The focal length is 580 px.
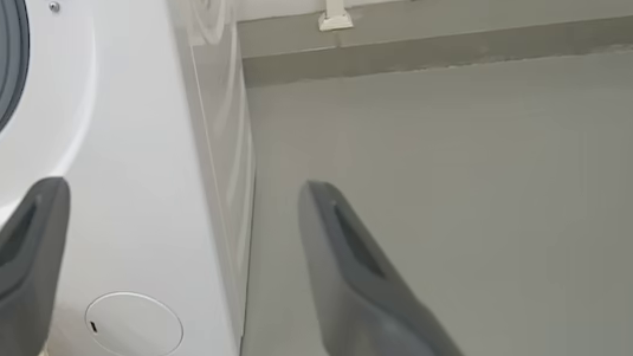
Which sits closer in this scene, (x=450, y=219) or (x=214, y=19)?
(x=214, y=19)

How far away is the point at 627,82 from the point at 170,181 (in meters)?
0.910

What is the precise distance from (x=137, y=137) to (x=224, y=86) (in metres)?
0.204

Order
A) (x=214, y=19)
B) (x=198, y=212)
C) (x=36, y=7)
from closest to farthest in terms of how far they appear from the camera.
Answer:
(x=36, y=7)
(x=198, y=212)
(x=214, y=19)

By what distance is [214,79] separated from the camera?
0.575 metres

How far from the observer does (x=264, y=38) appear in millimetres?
1162

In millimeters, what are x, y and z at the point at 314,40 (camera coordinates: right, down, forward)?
(-3, -269, 1154)

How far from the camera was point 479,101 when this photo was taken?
109.7 cm

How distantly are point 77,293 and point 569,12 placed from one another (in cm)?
106.5

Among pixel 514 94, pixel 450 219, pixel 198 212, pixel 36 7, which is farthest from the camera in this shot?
pixel 514 94

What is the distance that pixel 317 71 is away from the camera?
1.180 meters

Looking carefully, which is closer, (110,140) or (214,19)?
(110,140)

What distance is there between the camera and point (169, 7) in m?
0.401

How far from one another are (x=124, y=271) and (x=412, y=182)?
48.7cm

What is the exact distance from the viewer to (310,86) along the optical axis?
1194 mm

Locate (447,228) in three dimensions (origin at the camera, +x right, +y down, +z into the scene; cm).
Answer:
(15.9, 6.1, 81.4)

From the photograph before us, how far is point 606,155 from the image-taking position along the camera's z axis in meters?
0.932

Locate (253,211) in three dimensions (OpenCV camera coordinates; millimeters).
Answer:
(-91, 49, 860)

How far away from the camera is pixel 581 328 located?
675 mm

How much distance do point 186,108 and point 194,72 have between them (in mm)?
44

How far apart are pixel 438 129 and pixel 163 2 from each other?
69.5 centimetres

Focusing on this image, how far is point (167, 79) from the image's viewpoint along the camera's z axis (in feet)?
1.404

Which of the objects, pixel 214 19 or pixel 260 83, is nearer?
pixel 214 19
